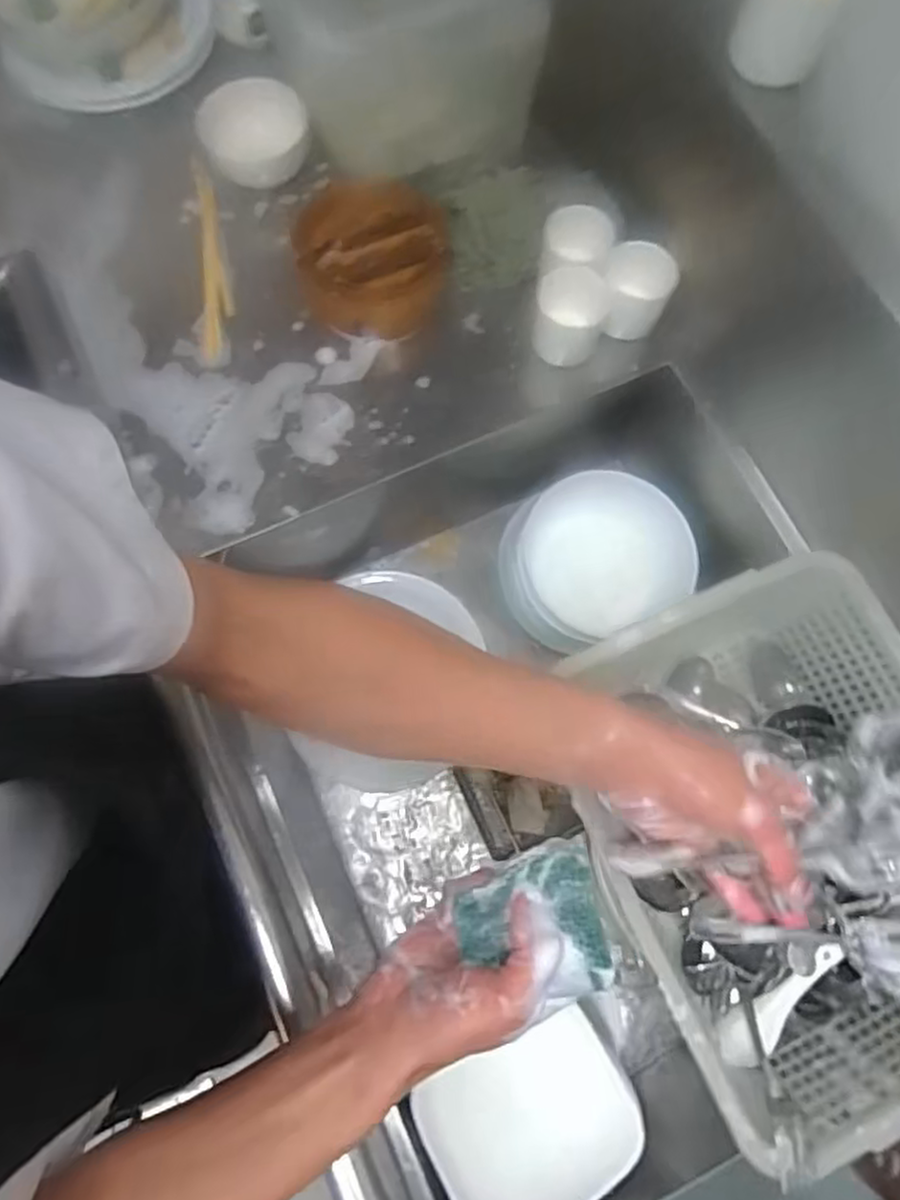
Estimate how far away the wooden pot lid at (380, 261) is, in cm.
70.6
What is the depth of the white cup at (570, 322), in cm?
66.4
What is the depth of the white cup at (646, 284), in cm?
68.5
